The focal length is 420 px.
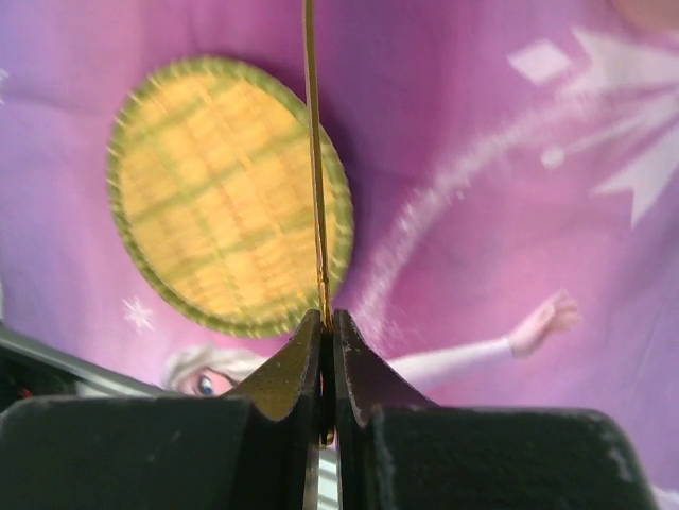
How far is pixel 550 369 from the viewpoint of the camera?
9.36 inches

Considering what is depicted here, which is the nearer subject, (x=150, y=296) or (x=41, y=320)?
(x=150, y=296)

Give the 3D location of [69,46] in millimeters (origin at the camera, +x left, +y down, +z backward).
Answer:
(185, -145, -282)

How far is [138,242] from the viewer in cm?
29.9

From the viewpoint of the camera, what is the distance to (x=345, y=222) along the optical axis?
23.5 centimetres

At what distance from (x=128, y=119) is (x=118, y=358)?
226 mm

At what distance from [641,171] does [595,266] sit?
4.9 centimetres

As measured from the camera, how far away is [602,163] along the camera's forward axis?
19.6cm

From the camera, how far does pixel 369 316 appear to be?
26.9cm

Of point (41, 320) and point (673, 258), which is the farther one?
point (41, 320)

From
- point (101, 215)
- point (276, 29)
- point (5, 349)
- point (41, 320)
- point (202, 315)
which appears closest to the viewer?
point (276, 29)

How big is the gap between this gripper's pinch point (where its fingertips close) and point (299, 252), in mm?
117

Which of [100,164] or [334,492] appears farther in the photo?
[334,492]

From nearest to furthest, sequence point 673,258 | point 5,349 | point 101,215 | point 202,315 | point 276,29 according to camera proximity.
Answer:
point 673,258
point 276,29
point 202,315
point 101,215
point 5,349

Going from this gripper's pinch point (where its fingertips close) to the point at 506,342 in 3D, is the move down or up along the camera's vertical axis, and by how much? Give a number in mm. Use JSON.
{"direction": "down", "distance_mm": 29}

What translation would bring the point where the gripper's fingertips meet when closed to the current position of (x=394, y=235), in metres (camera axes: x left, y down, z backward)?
(-0.036, -0.034, -0.094)

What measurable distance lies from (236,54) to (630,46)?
0.198 m

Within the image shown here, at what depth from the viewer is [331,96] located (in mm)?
230

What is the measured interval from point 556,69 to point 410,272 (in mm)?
126

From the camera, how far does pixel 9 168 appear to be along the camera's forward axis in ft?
1.137

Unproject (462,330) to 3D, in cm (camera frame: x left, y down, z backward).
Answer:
(-7.4, 4.4, -25.1)

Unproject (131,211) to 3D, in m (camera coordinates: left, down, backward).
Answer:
(0.147, -0.033, -0.292)

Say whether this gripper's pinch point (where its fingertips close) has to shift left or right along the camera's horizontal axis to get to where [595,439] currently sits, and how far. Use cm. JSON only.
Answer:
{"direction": "right", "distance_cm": 2.4}

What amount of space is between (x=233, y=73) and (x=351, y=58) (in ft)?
0.215

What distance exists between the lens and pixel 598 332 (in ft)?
0.725

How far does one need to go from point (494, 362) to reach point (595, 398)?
5.7 cm

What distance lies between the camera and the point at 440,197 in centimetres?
22.7
